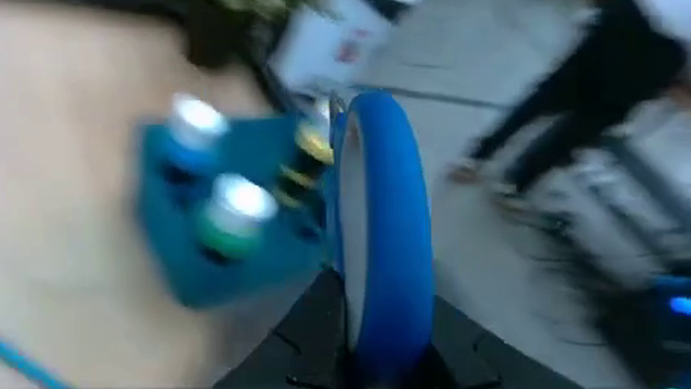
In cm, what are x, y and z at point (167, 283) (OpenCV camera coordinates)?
(-11.9, 6.0, 32.1)

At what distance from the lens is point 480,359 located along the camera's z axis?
0.067 meters

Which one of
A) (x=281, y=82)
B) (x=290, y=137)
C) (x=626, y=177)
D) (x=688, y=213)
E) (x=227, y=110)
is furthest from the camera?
(x=626, y=177)

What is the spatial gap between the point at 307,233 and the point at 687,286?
2112 millimetres

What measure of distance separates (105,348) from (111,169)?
14.4cm

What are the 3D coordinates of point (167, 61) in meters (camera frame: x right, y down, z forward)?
(-0.178, -0.133, 0.484)

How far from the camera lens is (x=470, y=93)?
322.8 cm

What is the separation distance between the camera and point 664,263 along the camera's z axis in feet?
7.458

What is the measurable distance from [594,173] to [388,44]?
4.562 feet

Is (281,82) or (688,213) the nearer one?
(281,82)

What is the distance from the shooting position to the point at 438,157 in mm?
2466

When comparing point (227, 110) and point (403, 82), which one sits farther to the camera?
point (403, 82)

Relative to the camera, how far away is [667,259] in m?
2.277

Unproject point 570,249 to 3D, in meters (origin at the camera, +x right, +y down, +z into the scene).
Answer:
(1.097, 0.274, 2.478)

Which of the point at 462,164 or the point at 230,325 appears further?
the point at 462,164

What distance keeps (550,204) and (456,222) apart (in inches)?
26.52

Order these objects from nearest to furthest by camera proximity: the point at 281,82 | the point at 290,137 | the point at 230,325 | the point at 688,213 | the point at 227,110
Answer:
1. the point at 230,325
2. the point at 290,137
3. the point at 227,110
4. the point at 281,82
5. the point at 688,213

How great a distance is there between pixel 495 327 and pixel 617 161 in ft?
3.746

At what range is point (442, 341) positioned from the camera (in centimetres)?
7.2

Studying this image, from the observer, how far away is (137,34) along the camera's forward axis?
0.485 m

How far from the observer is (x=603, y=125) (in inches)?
80.68

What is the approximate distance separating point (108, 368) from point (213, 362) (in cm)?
6.3

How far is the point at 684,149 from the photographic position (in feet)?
8.459
